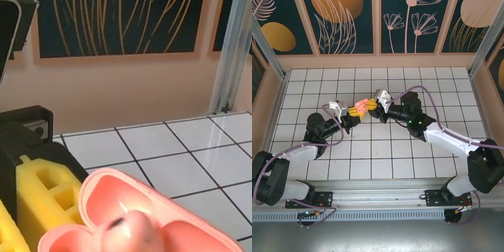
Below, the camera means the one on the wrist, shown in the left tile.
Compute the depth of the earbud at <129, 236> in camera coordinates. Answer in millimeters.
91

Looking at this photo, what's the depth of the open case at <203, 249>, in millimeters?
99

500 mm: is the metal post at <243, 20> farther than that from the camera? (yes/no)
yes

